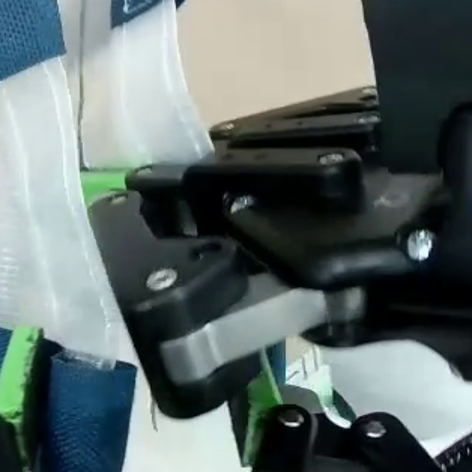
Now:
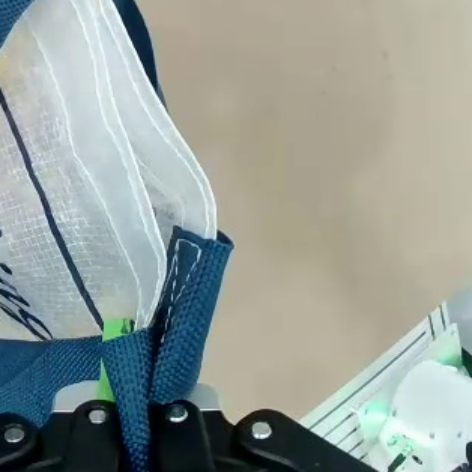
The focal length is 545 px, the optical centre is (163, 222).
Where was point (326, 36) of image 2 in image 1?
[237, 90]
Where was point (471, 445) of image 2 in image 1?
out of view
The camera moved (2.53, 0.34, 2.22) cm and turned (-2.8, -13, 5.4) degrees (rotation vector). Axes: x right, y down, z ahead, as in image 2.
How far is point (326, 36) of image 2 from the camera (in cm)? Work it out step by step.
Match in image 1: (237, 90)
Lens distortion: too large to triangulate
Depth by eye ~ 47.5 cm
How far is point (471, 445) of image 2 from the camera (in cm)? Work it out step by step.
Match in image 1: out of view, so can't triangulate
Depth by eye ~ 60.7 cm
